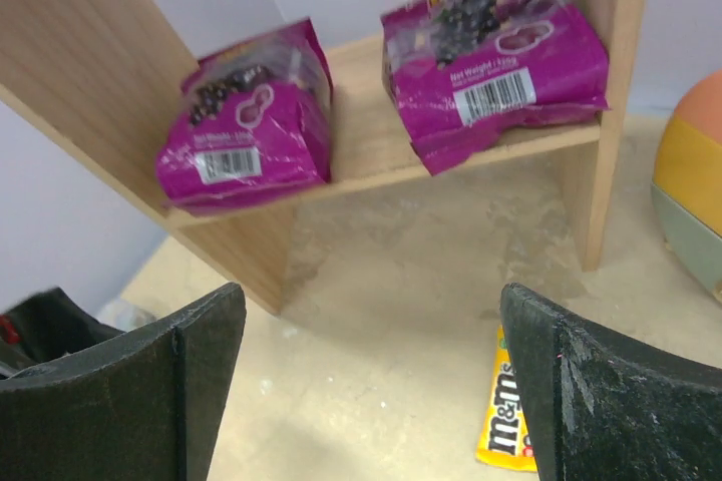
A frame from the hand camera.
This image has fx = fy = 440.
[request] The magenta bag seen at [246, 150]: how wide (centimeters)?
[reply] 14.6
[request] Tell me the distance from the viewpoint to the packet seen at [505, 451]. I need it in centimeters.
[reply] 39.0
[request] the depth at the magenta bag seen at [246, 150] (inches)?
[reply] 13.0
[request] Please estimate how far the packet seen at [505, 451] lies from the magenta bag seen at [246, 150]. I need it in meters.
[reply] 0.341
